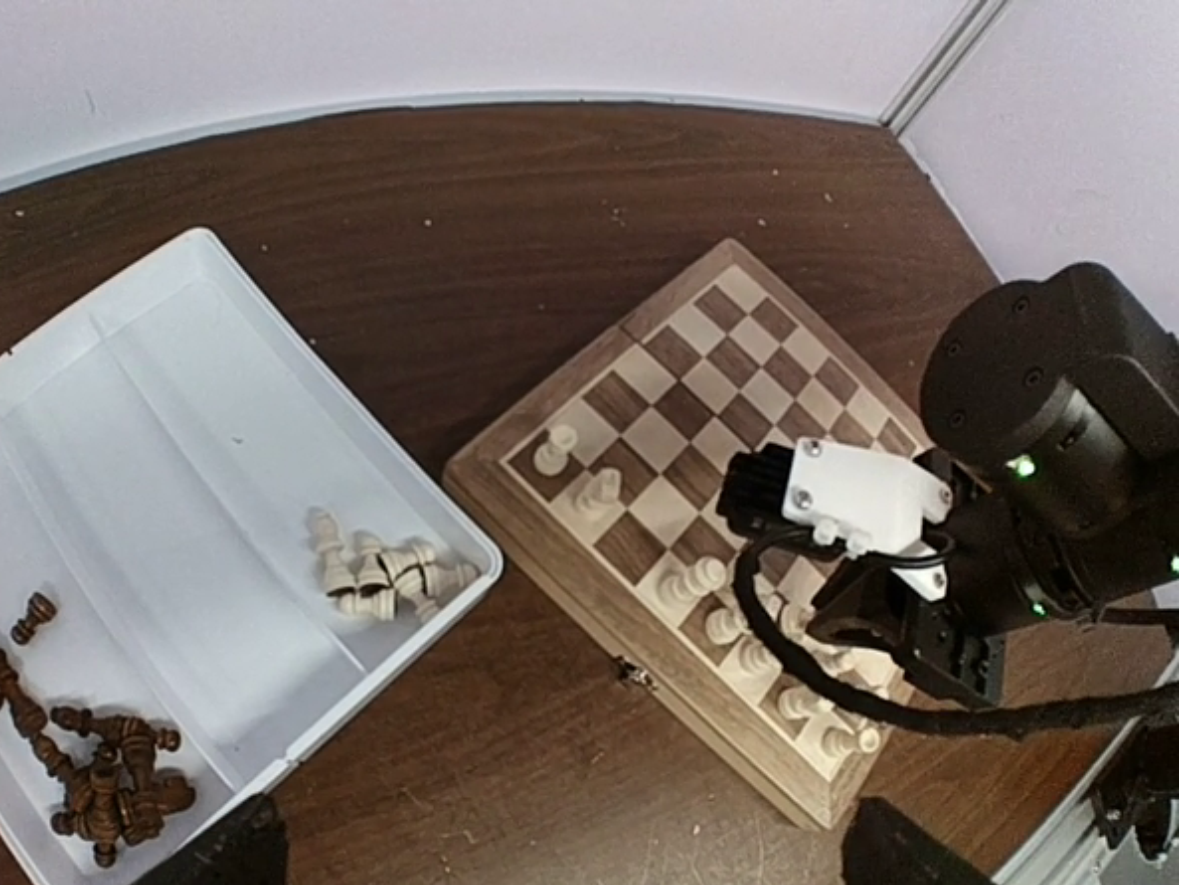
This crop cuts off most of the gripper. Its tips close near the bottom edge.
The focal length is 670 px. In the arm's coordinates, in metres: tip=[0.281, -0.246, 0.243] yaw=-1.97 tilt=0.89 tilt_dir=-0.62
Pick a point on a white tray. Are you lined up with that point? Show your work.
White tray: at (134, 466)
Going straight down, the gripper lands at: (441, 801)
Gap right in the picture: about -0.182 m
Gap up in the picture: about 0.152 m
Picture right, in the arm's axes = (cos(yaw), sin(yaw)) = (cos(-1.97), sin(-1.97)) = (-0.389, -0.921)
Picture up, in the arm's axes = (-sin(yaw), cos(yaw)) = (0.921, -0.389)
Move = gap right * picture right + gap up * picture up = -0.182 * (-0.389, -0.921) + 0.152 * (0.921, -0.389) = (0.211, 0.108) m
Goal = tip + move = (0.281, -0.246) + (0.211, 0.108) = (0.492, -0.138) m
Length of the move = sqrt(0.211^2 + 0.108^2) = 0.237 m
Lined up (within 0.02 m)? 0.237 >= 0.02, so no
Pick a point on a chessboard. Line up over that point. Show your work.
Chessboard: at (722, 366)
Going straight down, the gripper lands at: (441, 801)
Gap right in the picture: about 0.154 m
Gap up in the picture: about 0.255 m
Picture right, in the arm's axes = (cos(yaw), sin(yaw)) = (cos(-1.97), sin(-1.97)) = (-0.389, -0.921)
Picture up, in the arm's axes = (-sin(yaw), cos(yaw)) = (0.921, -0.389)
Move = gap right * picture right + gap up * picture up = 0.154 * (-0.389, -0.921) + 0.255 * (0.921, -0.389) = (0.175, -0.241) m
Goal = tip + move = (0.281, -0.246) + (0.175, -0.241) = (0.456, -0.487) m
Length of the move = sqrt(0.175^2 + (-0.241)^2) = 0.298 m
Lined up to begin with (within 0.02 m)? 0.298 >= 0.02, so no
